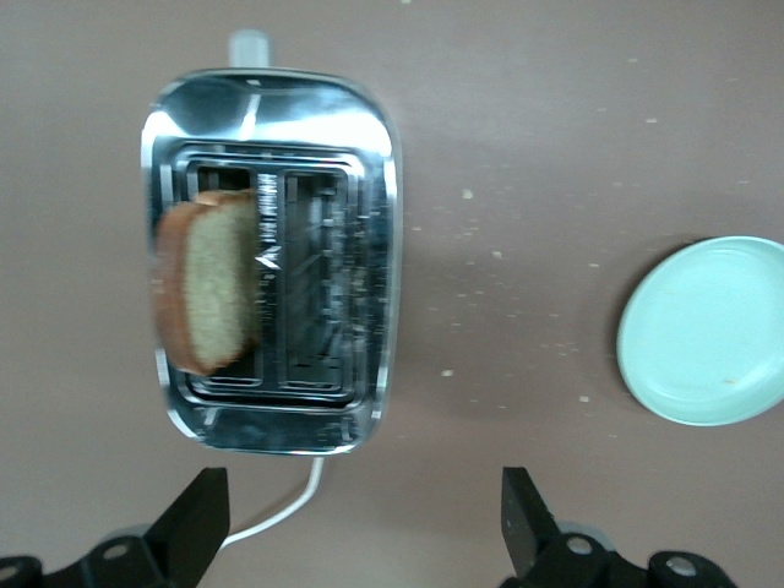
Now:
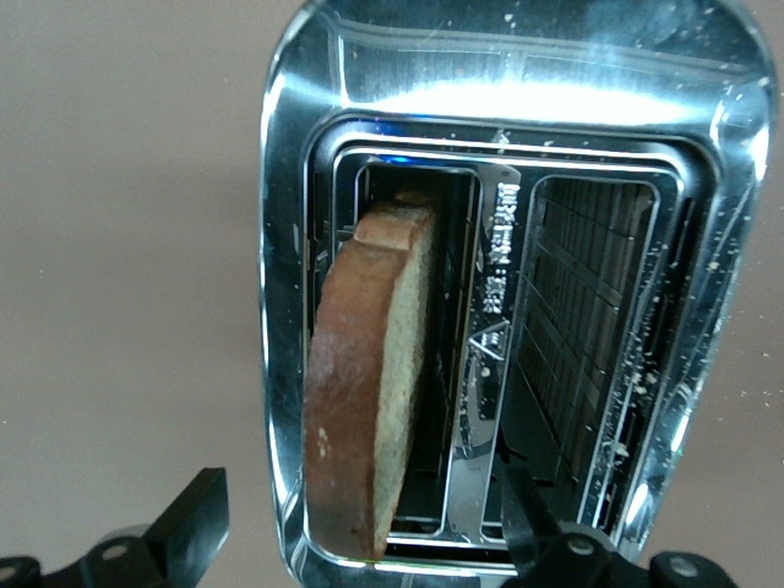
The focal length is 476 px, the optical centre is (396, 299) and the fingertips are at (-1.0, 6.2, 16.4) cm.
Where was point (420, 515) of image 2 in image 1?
[249, 377]
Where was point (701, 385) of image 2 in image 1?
[389, 283]
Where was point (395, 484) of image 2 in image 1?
[219, 339]
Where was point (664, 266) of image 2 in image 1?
[354, 217]
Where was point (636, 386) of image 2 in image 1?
[352, 284]
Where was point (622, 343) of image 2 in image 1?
[341, 260]
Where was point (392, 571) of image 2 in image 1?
[231, 409]
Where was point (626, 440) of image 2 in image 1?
[357, 321]
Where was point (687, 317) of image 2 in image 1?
[369, 242]
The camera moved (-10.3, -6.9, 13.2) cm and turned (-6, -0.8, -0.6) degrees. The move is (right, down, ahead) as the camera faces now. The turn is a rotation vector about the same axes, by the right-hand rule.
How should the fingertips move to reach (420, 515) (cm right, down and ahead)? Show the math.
Match in image 1: (249, 377)
Lens distortion: small
With the camera's turn undone = (249, 377) rotated by (6, 0.8, 0.6) degrees = (257, 325)
Parallax in y = 325 - 515 = -190 px
Pixels from centre = 325 - 299 = 26 px
Depth = (focal length × move down - pixels from centre × move ahead) / parallax = (476 × (-6.9) - 26 × 13.2) / (-190) = (-3284.4 - 343.2) / (-190) = -3627.6 / (-190) = 19.1 cm
Right of the camera = (x - centre x) × depth / focal length = (420 - 396) × 19.1 / 476 = 1.0 cm
Down from the camera = (y - centre y) × depth / focal length = (515 - 299) × 19.1 / 476 = 8.7 cm
From the fingertips = (right, down, depth) - fingertips = (1.0, 8.7, 19.1) - (-1.0, 6.2, 16.4) = (2.0, 2.5, 2.7) cm
Would the fingertips close on that exact spot? no
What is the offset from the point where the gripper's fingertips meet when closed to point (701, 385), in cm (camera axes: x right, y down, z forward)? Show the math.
Match in image 1: (389, 283)
Lens distortion: small
With the camera's turn undone = (389, 283) rotated by (6, 0.8, 0.6) degrees = (396, 233)
Parallax in x = 396 - 701 = -305 px
Pixels from centre = 396 - 396 = 0 px
Depth = (focal length × move right - pixels from centre × move ahead) / parallax = (476 × (-10.3) - 0 × 13.2) / (-305) = (-4902.8 - 0) / (-305) = -4902.8 / (-305) = 16.1 cm
Right of the camera = (x - centre x) × depth / focal length = (701 - 396) × 16.1 / 476 = 10.3 cm
Down from the camera = (y - centre y) × depth / focal length = (385 - 299) × 16.1 / 476 = 2.9 cm
From the fingertips = (right, down, depth) - fingertips = (10.3, 2.9, 16.1) - (-1.0, 6.2, 16.4) = (11.3, -3.3, -0.3) cm
Would the fingertips close on that exact spot? no
